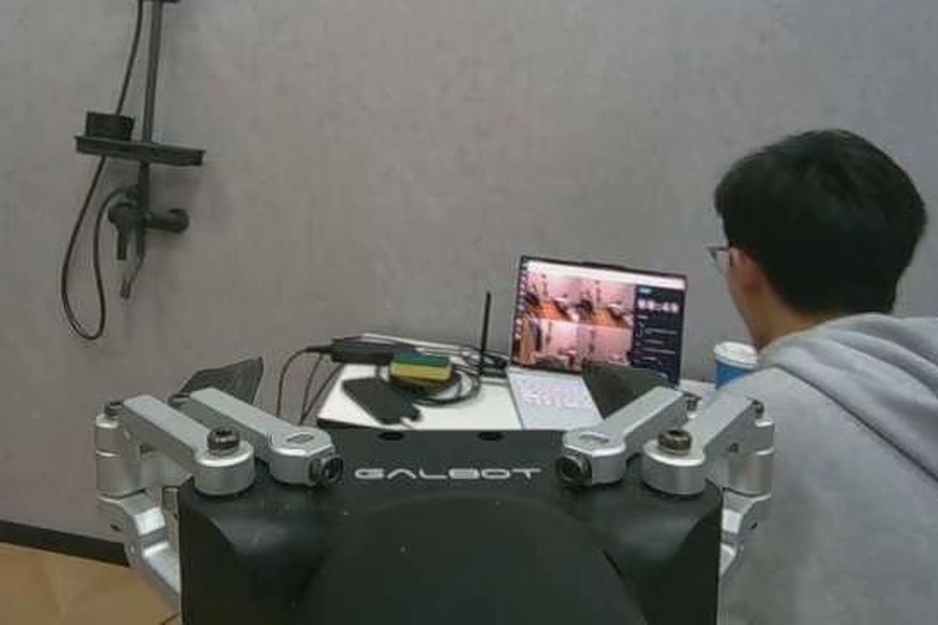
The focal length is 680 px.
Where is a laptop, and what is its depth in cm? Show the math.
Position in the image: (584, 315)
Edges: (513, 340), (681, 357)
Apparent span = sqrt((681 - 513)^2 + (357 - 340)^2) = 169 px
Real span ≈ 34.8 cm
Distance = focal length * real span / apparent span = 680 * 34.8 / 169 = 140.0 cm
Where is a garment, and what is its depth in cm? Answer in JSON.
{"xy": [852, 546], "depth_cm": 56.0}
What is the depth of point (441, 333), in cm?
163.5
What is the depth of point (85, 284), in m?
1.726
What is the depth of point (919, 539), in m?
0.551
